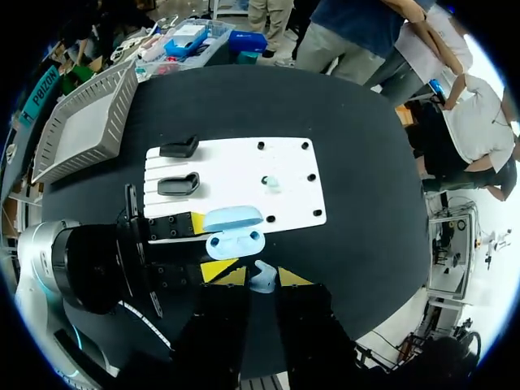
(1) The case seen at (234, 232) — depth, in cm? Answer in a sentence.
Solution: The case seen at (234, 232) lies at roughly 13.9 centimetres from the camera.
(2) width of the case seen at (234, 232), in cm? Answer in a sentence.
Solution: Side to side, the width of the case seen at (234, 232) is about 4.1 centimetres.
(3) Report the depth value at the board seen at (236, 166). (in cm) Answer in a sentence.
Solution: The z-distance from the camera to the board seen at (236, 166) is 26.4 centimetres.
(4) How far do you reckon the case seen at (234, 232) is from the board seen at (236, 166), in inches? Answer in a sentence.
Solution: The direct distance between the case seen at (234, 232) and the board seen at (236, 166) works out to 5.9 inches.
